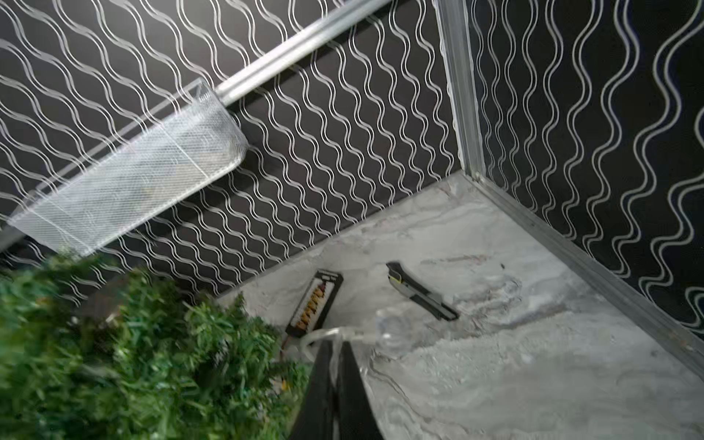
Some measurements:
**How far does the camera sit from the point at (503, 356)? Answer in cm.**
The point at (503, 356) sits about 33.3cm away.

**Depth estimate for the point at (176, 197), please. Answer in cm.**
Around 43.1cm.

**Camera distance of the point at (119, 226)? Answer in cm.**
I'd say 45.9cm.

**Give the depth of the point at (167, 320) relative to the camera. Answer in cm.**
Its depth is about 22.2cm.

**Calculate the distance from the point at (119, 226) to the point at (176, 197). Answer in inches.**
roughly 5.4in

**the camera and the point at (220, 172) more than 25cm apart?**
yes

